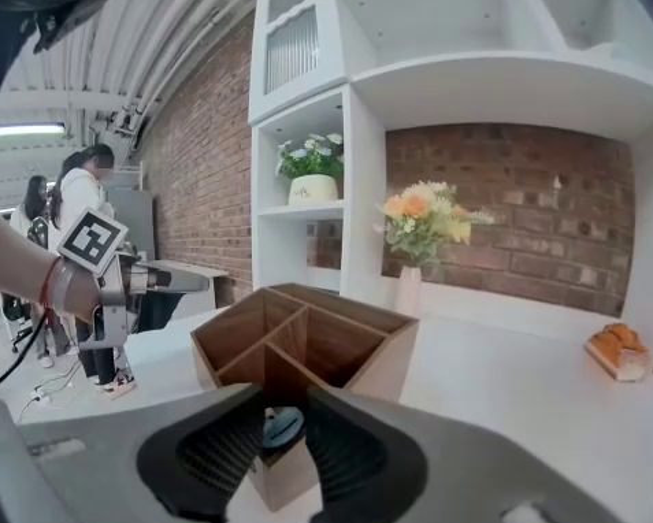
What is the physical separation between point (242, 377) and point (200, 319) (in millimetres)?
334

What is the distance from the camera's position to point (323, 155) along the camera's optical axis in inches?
18.14

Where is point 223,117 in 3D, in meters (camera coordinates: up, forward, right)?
(0.916, 1.049, -0.590)

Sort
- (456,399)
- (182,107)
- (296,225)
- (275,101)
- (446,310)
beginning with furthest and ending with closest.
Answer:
(182,107) → (296,225) → (446,310) → (275,101) → (456,399)

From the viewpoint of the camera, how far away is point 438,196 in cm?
36.2

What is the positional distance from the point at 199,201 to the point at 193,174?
24.1 centimetres

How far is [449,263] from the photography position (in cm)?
57.3

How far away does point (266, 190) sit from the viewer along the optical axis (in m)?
0.54

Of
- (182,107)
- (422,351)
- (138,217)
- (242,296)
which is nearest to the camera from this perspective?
(422,351)

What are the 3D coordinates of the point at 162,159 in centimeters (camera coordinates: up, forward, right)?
(112.9, 164.3, -165.3)

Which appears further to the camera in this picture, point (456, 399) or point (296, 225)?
point (296, 225)

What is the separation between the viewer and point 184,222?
1.43 metres

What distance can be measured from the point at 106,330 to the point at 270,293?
202mm

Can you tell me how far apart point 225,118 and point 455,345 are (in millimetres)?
1504

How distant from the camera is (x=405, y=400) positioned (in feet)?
0.72

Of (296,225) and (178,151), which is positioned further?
(178,151)

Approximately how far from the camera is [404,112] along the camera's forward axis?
1.509ft

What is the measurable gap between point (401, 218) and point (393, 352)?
27.1 cm

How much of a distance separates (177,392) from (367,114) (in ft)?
2.08

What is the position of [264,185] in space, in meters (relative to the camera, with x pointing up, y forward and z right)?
(0.212, 0.538, -0.163)

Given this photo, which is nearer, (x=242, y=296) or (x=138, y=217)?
(x=242, y=296)

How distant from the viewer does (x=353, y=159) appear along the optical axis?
0.39m

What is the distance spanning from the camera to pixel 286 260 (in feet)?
2.11
